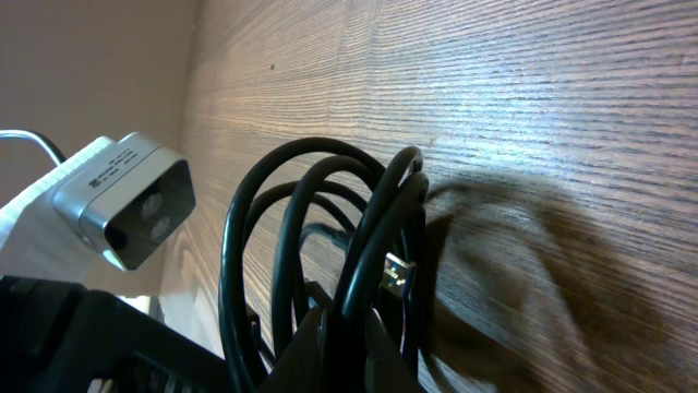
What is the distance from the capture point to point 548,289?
0.397ft

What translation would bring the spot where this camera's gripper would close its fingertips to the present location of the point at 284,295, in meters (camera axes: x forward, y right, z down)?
(0.011, -0.018, -0.005)

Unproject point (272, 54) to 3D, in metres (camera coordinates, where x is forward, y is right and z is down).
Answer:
(0.355, -0.074, -0.142)

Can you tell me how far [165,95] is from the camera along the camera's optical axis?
2.394 ft

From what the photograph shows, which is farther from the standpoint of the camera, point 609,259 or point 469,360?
point 469,360

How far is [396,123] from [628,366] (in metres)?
0.138

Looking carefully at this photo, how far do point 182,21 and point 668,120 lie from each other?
82.5 cm

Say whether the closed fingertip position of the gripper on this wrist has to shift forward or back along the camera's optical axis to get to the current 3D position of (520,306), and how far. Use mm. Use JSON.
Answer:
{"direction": "forward", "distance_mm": 33}

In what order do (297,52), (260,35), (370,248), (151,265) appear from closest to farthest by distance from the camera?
1. (370,248)
2. (297,52)
3. (260,35)
4. (151,265)

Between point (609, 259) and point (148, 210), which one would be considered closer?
point (609, 259)

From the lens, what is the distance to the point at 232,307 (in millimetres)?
102

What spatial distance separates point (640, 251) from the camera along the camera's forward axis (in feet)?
0.333

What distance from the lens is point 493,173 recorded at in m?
0.142

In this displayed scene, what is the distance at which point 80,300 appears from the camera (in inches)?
3.79

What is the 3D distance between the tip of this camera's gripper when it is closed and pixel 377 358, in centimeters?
3.1

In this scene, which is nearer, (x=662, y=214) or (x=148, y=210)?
(x=662, y=214)

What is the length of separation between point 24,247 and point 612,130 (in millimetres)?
194

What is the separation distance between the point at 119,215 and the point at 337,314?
8.6 centimetres

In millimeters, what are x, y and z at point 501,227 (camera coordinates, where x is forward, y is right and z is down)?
(137, 61, 12)

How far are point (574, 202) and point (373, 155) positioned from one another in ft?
0.362

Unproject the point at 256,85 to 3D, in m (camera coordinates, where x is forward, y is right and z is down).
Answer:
(0.382, -0.096, -0.119)

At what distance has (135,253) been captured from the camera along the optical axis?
0.466 ft

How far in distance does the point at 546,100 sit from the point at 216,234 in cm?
41.9

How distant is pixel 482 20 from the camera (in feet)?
0.501

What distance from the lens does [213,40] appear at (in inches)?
22.75

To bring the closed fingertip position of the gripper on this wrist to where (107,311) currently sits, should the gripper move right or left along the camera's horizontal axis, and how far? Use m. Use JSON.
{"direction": "left", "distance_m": 0.066}

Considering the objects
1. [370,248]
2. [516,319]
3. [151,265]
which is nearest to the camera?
[370,248]
